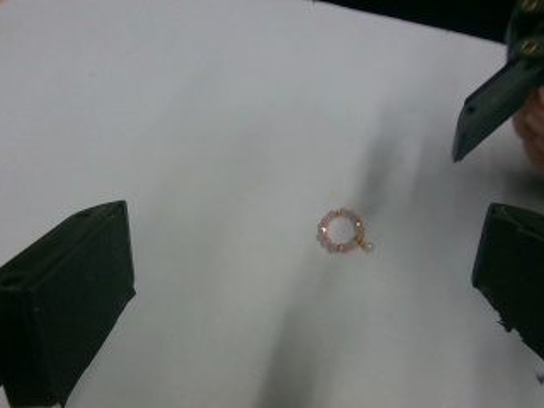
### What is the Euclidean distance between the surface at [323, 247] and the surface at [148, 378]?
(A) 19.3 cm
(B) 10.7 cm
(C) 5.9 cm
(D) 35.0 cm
B

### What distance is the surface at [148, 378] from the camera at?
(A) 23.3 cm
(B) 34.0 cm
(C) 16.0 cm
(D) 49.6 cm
C

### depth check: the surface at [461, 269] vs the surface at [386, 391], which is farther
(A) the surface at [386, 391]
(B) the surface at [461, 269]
B

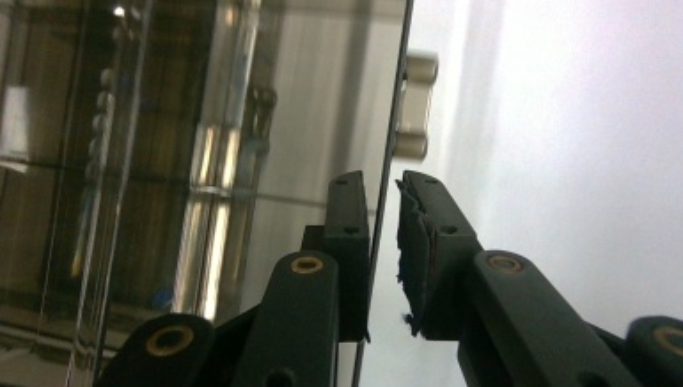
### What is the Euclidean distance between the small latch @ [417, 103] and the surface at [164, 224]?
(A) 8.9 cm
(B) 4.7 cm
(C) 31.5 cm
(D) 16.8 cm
D

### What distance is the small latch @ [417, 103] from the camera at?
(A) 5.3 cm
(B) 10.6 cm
B

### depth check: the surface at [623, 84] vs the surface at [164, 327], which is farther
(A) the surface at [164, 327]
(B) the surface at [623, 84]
B

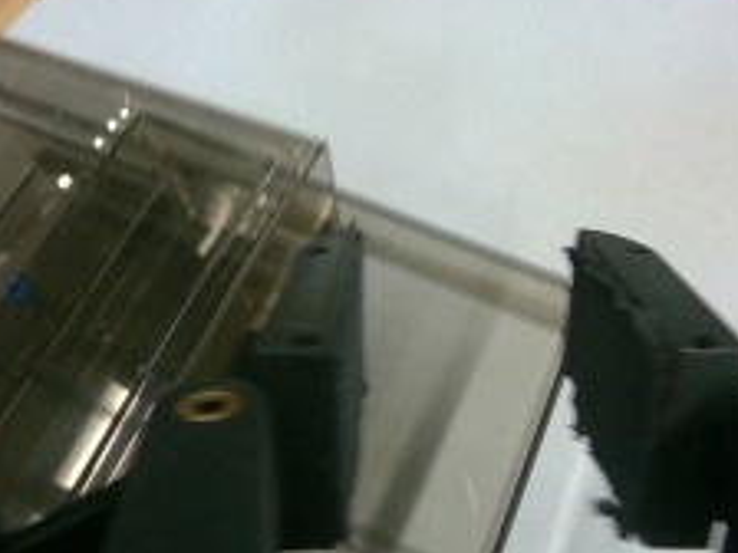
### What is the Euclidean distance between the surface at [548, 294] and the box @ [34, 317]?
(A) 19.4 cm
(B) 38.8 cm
A

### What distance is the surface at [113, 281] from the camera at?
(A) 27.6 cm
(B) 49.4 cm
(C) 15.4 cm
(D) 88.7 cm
A

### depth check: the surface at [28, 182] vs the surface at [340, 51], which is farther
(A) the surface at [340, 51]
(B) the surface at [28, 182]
A

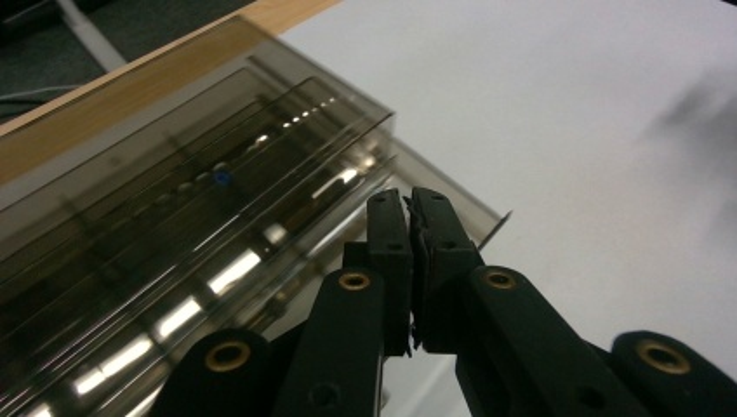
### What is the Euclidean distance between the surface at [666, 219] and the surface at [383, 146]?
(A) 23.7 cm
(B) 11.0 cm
A

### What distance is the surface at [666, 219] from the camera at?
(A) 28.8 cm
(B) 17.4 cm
A

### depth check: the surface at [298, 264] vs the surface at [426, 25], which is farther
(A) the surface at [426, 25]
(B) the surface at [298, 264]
A

